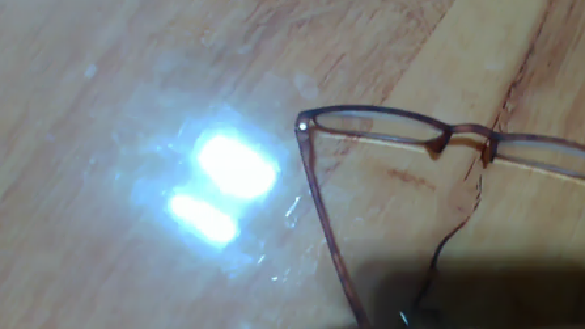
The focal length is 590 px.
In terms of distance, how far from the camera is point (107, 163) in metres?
0.235

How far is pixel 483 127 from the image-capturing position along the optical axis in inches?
9.27

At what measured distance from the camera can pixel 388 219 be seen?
0.231 m

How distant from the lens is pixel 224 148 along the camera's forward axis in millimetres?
235

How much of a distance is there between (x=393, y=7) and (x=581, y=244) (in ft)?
0.397

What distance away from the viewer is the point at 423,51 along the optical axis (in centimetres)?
24.0

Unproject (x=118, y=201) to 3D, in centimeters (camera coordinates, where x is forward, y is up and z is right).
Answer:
(23.3, -1.4, -6.7)

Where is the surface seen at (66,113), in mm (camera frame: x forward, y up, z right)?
(238, 20, -88)

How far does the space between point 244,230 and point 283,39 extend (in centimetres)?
7.8

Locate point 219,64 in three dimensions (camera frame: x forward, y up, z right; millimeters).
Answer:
(240, 40, -29)

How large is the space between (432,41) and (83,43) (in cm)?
13.9

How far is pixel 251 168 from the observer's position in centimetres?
23.4

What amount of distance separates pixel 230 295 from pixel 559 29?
0.559 ft

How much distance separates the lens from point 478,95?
237mm

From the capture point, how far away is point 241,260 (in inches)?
9.03

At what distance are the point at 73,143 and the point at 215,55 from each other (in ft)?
0.212

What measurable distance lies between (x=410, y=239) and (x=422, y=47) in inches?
3.05

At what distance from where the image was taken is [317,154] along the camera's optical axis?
235mm
